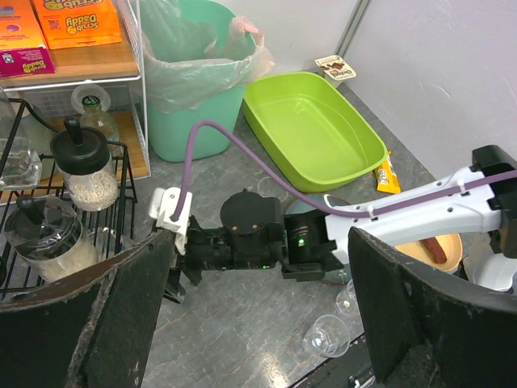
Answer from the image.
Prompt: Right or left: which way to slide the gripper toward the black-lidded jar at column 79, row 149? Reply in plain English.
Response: That's left.

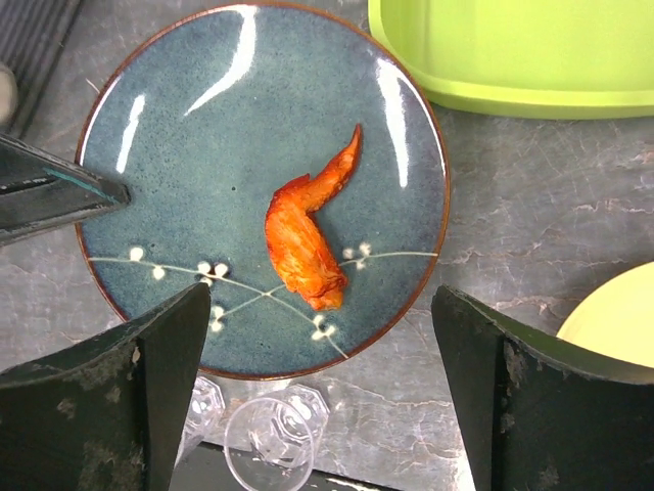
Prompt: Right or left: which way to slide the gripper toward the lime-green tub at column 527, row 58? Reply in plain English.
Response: That's right.

